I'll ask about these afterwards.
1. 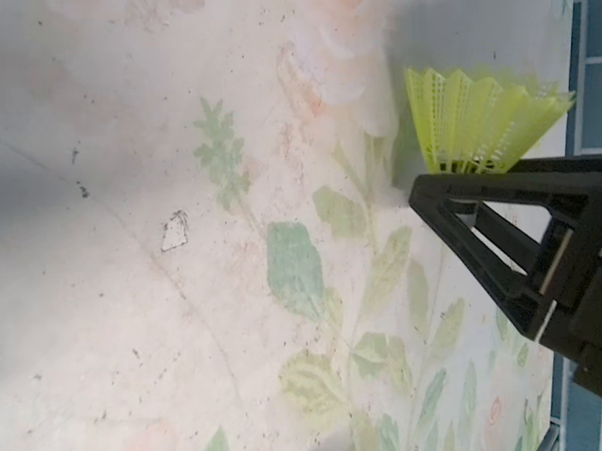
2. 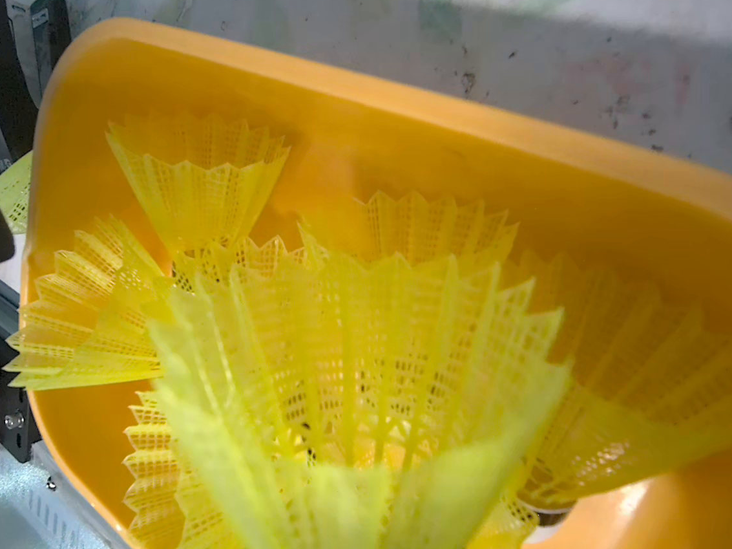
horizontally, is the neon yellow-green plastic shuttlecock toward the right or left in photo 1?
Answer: right
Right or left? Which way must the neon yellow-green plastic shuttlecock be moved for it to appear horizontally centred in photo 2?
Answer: right
